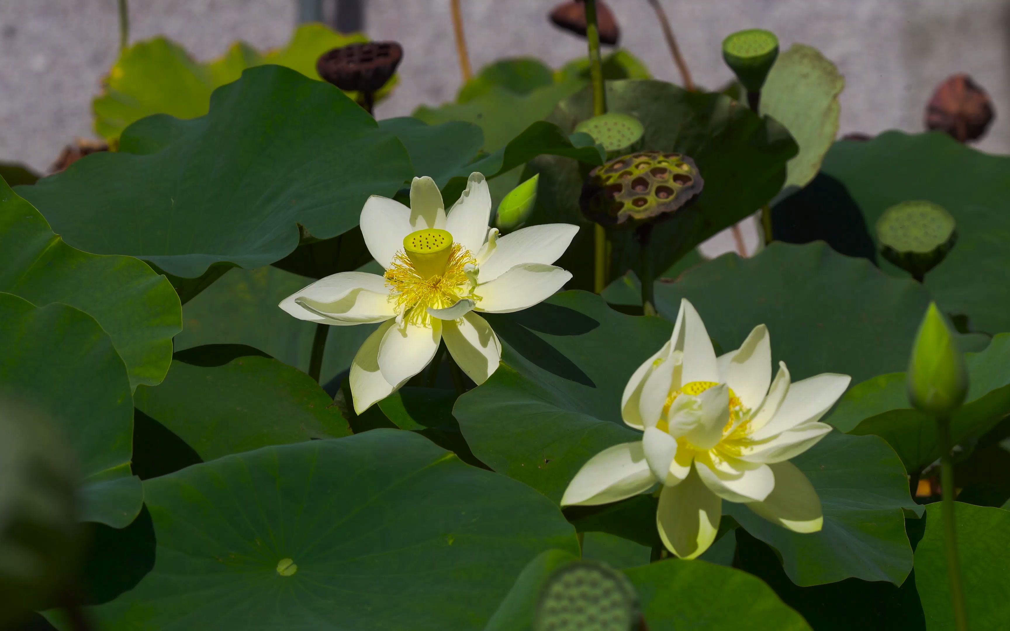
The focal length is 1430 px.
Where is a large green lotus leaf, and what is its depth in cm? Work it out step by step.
Location: (336, 538)
Endpoints: (94, 611), (571, 526)
Apparent span = √((571 - 94)² + (611 - 526)²) = 485 px
Actual span ≈ 31.6 cm
Distance from the camera = focal length × actual span / apparent span = 1430 × 31.6 / 485 = 93.2 cm
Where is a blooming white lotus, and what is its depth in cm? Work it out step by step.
Location: (433, 286)
Endpoints: (300, 318), (573, 225)
Apparent span = √((573 - 300)² + (318 - 225)²) = 288 px
Actual span ≈ 21.2 cm
Distance from the camera = focal length × actual span / apparent span = 1430 × 21.2 / 288 = 105.3 cm
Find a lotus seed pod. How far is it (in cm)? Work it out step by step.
Location: (639, 189)
Endpoints: (580, 203), (700, 174)
Apparent span = √((700 - 580)² + (203 - 174)²) = 123 px
Actual span ≈ 10.4 cm
Distance from the camera = focal length × actual span / apparent span = 1430 × 10.4 / 123 = 120.9 cm
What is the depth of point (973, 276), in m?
1.535
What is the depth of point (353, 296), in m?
1.040
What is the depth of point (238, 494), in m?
0.940
